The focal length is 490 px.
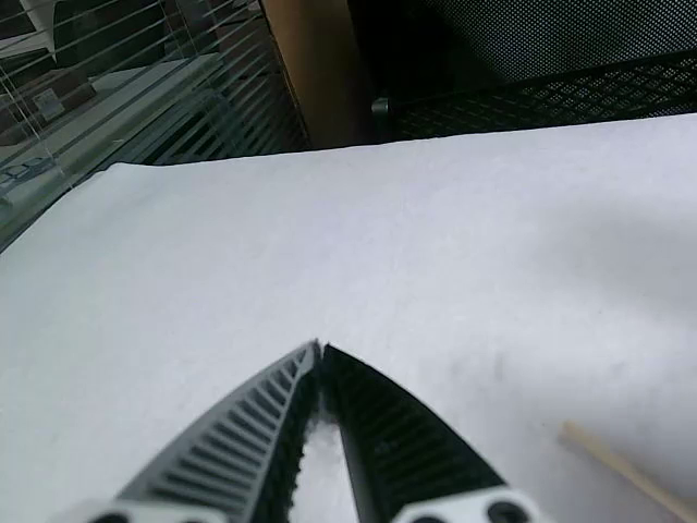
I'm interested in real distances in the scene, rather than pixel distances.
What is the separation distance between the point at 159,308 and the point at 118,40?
2.003 ft

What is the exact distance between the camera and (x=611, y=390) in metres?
0.23

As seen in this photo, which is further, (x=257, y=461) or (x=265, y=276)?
(x=265, y=276)

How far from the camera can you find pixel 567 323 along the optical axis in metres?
0.27

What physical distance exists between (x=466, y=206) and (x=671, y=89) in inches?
17.88

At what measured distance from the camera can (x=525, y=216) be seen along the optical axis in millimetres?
348

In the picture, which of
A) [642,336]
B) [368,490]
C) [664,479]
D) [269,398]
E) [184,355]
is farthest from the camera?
[184,355]

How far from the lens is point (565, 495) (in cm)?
19.9

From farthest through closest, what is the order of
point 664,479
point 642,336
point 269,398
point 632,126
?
1. point 632,126
2. point 642,336
3. point 664,479
4. point 269,398

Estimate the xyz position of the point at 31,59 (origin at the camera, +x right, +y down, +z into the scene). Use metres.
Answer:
(-0.419, -0.266, 0.647)

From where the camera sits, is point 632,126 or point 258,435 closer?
point 258,435

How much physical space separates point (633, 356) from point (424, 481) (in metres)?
0.20

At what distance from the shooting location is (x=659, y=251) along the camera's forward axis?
291 millimetres

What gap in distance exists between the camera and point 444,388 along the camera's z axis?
253 mm

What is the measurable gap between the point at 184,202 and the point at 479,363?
35.5cm

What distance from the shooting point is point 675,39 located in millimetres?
598

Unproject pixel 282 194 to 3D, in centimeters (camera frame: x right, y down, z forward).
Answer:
(-6.3, -6.3, 46.3)

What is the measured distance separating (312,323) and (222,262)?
119mm

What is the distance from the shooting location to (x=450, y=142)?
46.4 cm

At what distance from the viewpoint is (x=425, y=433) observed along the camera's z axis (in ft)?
0.32

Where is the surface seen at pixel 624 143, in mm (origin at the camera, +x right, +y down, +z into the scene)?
(217, -93, 390)

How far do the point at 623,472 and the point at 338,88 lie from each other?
1109 millimetres
